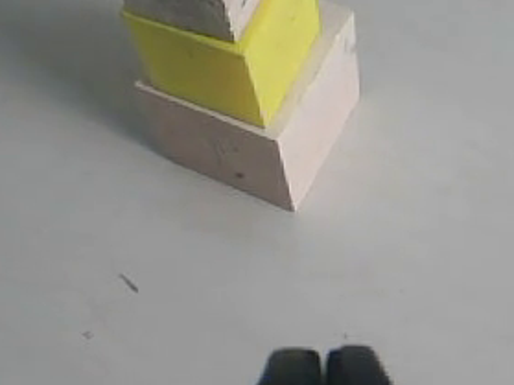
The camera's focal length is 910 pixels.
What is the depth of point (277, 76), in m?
0.40
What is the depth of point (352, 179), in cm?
48.3
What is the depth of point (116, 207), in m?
0.49
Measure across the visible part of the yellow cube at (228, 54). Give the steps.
True span ≈ 8.4 cm
Opposite edges: (154, 86), (321, 16)
Span in pixels = √((321 - 154)² + (86 - 16)²) = 181 px
